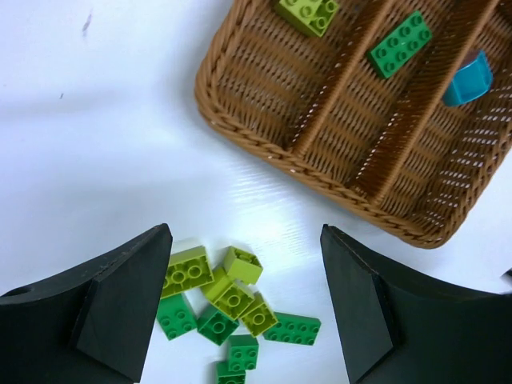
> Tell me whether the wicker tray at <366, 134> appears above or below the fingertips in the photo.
above
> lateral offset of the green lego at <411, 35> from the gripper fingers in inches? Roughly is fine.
right 6 inches
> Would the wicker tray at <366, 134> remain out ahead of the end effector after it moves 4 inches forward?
yes
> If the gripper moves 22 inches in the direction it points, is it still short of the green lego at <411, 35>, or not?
no
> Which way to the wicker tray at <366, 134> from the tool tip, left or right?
right
